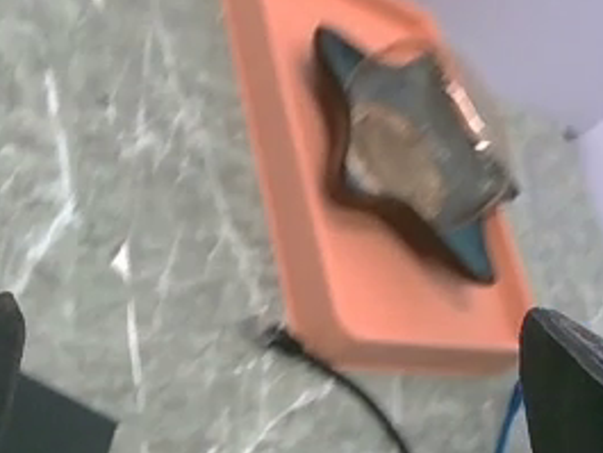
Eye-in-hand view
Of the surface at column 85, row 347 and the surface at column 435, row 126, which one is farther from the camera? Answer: the surface at column 435, row 126
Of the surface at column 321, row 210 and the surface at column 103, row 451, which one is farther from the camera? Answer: the surface at column 321, row 210
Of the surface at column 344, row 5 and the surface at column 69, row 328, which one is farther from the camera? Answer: the surface at column 344, row 5
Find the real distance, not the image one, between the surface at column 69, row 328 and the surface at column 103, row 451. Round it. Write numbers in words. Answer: seven centimetres
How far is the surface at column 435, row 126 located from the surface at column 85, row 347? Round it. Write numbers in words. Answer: thirty-six centimetres
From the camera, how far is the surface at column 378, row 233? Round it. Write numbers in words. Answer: sixty-four centimetres
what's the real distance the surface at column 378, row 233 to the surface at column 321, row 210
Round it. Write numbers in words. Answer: six centimetres
